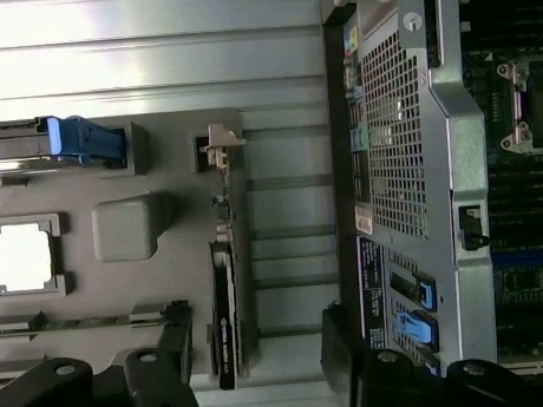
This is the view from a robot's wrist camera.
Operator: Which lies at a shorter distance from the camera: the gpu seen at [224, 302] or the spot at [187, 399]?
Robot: the spot at [187, 399]
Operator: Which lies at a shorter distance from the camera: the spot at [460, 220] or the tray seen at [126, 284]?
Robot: the spot at [460, 220]
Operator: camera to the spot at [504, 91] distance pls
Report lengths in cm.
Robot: approximately 36.2 cm
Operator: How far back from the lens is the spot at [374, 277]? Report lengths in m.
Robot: approximately 0.366 m
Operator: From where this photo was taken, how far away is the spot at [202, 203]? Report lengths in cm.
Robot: approximately 36.1 cm
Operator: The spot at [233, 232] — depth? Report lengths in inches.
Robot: approximately 11.4 in
